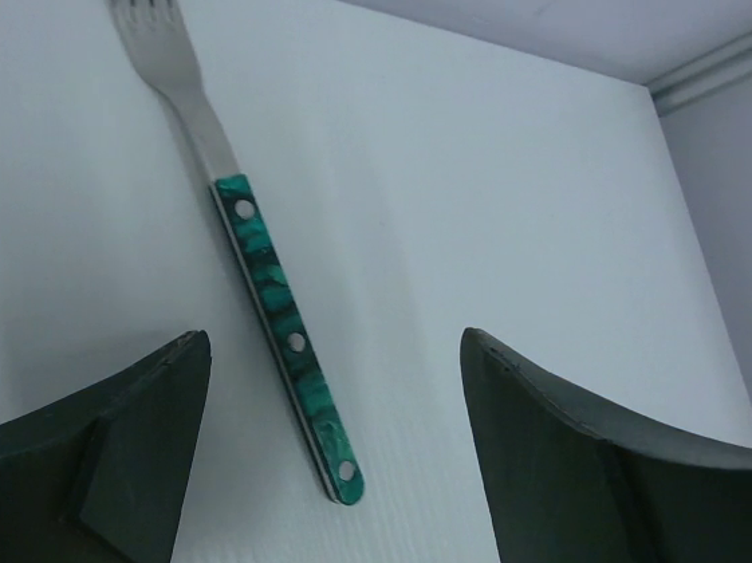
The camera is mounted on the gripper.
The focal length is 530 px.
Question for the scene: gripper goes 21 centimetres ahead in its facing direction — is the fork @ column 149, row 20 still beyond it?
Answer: no
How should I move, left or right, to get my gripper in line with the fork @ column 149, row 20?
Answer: Left for the fork @ column 149, row 20.
